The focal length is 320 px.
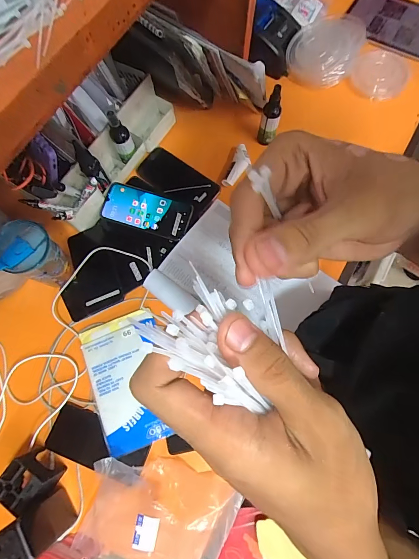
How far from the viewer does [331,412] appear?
0.434ft

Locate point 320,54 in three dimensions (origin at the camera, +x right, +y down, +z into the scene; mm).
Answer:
(242, -490, 696)

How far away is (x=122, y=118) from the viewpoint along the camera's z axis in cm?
64.8

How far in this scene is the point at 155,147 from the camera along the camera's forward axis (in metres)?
0.669

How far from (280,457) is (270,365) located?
0.116 ft

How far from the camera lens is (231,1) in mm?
563

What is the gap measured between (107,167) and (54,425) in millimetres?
498

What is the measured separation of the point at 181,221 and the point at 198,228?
0.036 metres

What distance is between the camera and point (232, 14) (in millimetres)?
588

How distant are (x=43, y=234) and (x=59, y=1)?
0.309 meters

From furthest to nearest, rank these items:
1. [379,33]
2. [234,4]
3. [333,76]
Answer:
[379,33] > [333,76] > [234,4]

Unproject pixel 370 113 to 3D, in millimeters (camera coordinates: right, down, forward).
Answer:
(410, -423, 812)

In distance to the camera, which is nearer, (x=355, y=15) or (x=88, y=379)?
(x=88, y=379)

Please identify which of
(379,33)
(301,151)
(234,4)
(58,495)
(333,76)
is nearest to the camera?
(301,151)

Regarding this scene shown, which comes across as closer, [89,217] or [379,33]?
[89,217]

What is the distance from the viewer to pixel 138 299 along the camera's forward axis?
0.593m

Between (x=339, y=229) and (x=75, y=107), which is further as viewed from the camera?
(x=75, y=107)

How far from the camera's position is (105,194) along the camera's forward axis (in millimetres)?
637

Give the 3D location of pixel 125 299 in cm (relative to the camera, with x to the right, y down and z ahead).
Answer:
(-15.5, 3.7, 58.9)

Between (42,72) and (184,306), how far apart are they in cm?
39.4

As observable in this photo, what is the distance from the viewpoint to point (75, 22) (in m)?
0.260

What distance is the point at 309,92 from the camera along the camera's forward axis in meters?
0.743

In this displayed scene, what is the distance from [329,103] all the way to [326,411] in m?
0.842
